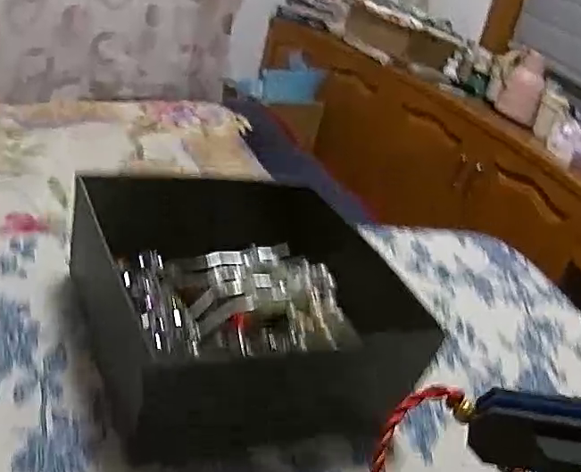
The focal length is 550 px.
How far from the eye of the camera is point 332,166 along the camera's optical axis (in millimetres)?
1993

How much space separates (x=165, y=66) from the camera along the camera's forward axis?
2083 millimetres

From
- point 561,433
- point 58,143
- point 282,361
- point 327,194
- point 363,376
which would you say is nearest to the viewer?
point 561,433

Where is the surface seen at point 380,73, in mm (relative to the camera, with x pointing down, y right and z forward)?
(-554, 318, 1789)

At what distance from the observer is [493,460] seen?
149 mm

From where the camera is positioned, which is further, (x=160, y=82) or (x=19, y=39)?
(x=160, y=82)

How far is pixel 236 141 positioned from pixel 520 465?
121.7cm

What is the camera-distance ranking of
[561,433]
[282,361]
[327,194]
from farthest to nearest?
[327,194] → [282,361] → [561,433]

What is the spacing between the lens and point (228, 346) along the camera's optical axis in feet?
0.748

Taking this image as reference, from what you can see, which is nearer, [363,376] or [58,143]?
[363,376]

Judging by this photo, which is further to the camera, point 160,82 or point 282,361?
point 160,82

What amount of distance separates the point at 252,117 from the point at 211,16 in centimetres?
82.0

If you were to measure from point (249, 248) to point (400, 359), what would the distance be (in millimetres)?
120

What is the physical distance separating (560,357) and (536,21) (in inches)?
72.47

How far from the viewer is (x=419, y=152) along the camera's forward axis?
65.98 inches

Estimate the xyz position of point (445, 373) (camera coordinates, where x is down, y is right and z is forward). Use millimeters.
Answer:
(71, 89, 295)

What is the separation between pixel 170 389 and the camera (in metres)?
0.161

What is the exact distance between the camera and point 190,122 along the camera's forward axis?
4.422ft

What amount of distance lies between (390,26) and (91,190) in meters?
1.720

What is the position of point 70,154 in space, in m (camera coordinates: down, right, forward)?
(-0.180, -0.429, 1.050)

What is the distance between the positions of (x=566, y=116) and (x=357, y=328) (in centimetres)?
157.1

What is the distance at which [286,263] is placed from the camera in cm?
29.2

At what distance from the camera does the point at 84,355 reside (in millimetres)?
219
